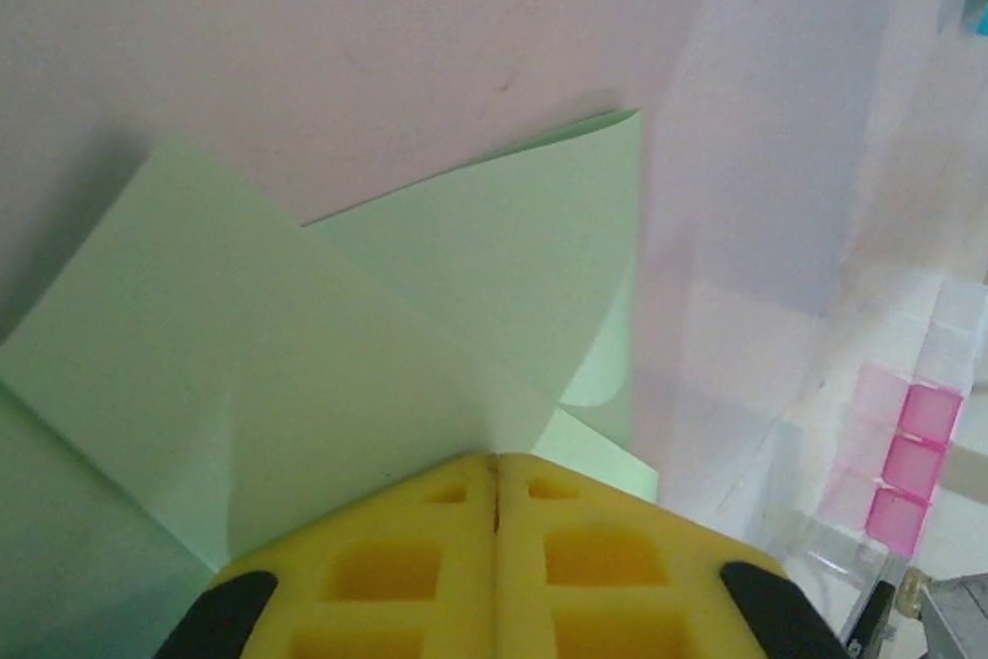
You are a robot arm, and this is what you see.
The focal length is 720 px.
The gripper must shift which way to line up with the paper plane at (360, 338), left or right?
Left.
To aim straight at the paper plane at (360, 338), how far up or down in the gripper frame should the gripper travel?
Up by 3.0 centimetres.
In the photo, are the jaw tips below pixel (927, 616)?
No.
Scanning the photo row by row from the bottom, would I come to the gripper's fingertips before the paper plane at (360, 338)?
Yes.
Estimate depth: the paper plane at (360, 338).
Approx. 7.3 centimetres.
